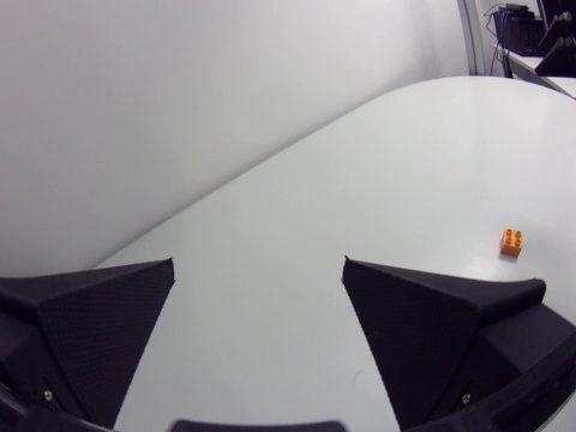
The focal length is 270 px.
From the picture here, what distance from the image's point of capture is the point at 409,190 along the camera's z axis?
1.515 feet

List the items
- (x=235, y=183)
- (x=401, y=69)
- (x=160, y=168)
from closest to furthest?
(x=160, y=168) < (x=235, y=183) < (x=401, y=69)

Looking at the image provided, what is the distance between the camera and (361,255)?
0.40 metres

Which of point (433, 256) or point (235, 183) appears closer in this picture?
point (433, 256)

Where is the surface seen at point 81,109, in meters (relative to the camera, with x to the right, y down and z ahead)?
(-0.443, -0.225, 0.430)

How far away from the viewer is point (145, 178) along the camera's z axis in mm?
589

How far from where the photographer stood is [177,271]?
1.645 ft

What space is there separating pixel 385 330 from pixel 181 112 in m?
0.62

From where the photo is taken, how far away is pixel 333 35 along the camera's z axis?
65.2 centimetres

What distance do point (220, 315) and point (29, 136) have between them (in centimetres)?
56.8

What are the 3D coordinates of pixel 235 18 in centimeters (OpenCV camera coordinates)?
(-11.0, -46.0, 50.8)

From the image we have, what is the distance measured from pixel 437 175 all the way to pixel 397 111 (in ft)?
1.07

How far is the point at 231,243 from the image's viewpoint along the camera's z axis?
516 mm

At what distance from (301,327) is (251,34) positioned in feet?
2.05

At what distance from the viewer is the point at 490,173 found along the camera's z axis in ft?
1.35

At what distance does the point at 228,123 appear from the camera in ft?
2.08

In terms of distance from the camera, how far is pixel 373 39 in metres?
0.72

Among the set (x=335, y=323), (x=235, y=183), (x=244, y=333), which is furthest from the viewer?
(x=235, y=183)

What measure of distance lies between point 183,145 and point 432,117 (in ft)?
2.12

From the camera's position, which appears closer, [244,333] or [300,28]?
[244,333]

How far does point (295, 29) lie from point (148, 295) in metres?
0.73

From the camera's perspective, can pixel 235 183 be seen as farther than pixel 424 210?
Yes

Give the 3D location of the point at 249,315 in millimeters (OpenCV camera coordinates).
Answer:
(-54, 147, 382)
